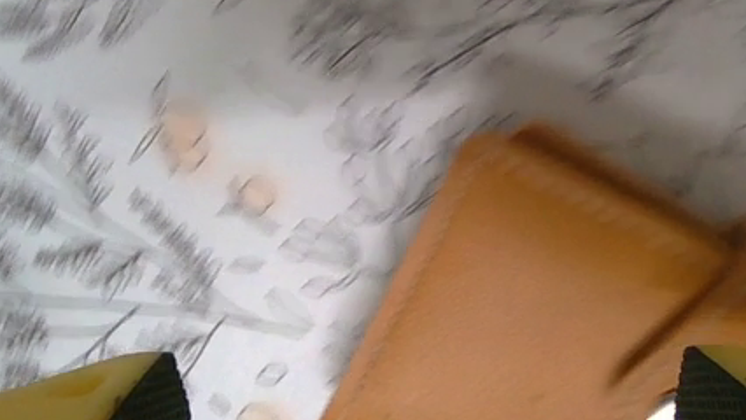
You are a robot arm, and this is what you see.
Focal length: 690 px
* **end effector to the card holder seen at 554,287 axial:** 2.1cm
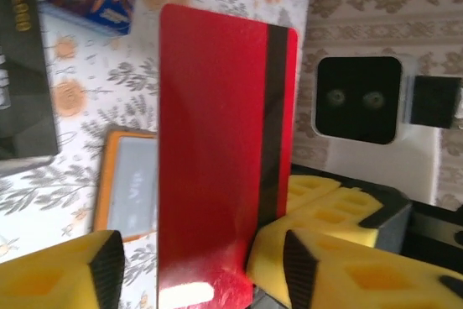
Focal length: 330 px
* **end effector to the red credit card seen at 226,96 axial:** 0.6cm
